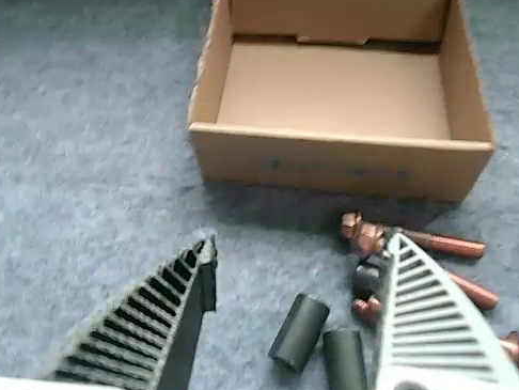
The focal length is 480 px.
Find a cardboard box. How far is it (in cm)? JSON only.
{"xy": [340, 84], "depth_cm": 32.9}
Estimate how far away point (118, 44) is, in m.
0.371
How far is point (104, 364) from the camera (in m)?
0.085
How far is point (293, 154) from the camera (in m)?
0.253
